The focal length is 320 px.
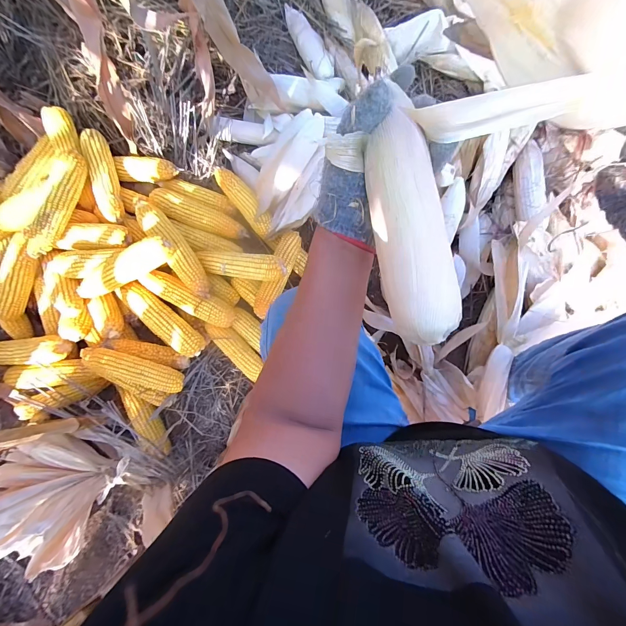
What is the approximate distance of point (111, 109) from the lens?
0.669 m

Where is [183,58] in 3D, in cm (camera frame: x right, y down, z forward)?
(-34.4, -67.5, 85.7)

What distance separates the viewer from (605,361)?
395mm

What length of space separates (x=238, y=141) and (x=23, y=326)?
2.260 feet

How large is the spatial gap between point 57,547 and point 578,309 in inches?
48.18

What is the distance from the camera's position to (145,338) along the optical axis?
0.800 meters

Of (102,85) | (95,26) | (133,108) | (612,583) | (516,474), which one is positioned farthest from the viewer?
(133,108)

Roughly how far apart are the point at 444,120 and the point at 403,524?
1.012ft

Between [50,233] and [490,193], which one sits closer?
[50,233]

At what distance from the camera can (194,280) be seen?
26.74 inches

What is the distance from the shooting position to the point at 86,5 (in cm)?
52.8

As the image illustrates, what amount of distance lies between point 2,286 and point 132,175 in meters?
0.369

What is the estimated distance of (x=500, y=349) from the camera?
694 millimetres

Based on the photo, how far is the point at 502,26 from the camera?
0.843ft

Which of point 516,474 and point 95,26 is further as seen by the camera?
point 95,26

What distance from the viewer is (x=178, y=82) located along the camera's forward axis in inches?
34.16

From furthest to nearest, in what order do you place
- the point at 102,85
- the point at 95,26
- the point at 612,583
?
the point at 102,85
the point at 95,26
the point at 612,583

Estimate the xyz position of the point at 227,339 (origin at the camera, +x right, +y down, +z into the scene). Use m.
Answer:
(-0.196, 0.062, 0.739)

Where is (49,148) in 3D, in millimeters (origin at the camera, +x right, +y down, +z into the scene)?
(-600, -374, 734)

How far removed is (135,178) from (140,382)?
48.8 centimetres

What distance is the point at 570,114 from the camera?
9.70 inches

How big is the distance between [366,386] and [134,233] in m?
0.663

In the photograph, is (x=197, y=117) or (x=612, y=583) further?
(x=197, y=117)
